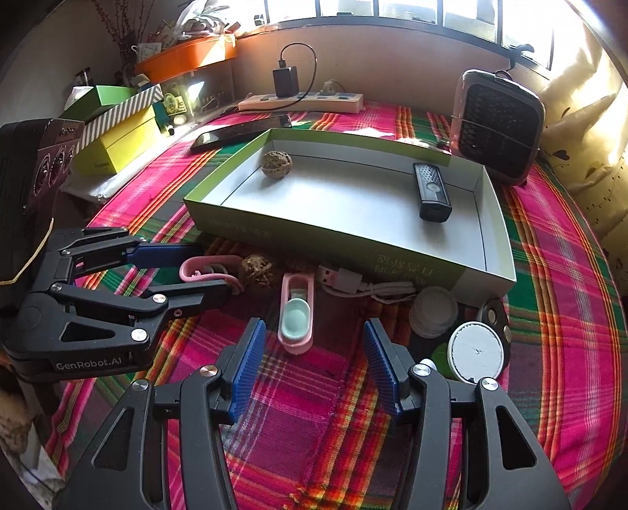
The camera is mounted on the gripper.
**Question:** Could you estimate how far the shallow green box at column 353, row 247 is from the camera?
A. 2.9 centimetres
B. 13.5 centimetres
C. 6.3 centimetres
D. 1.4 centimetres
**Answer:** B

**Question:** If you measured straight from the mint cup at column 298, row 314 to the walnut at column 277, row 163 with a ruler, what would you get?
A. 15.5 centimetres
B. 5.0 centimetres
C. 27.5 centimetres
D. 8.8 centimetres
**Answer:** A

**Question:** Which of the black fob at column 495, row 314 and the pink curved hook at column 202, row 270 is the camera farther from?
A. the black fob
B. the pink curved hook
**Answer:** B

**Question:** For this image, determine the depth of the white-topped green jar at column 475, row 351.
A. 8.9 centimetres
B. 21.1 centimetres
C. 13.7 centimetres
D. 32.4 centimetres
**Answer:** A

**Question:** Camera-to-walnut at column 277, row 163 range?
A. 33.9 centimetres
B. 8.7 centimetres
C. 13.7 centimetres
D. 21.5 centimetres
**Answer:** D

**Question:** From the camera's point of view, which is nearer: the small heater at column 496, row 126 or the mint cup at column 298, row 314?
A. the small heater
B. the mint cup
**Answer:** B

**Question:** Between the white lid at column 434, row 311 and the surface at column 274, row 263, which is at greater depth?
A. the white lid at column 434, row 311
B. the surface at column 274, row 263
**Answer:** B

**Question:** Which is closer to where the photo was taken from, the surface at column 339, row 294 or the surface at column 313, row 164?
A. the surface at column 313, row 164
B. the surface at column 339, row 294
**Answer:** B

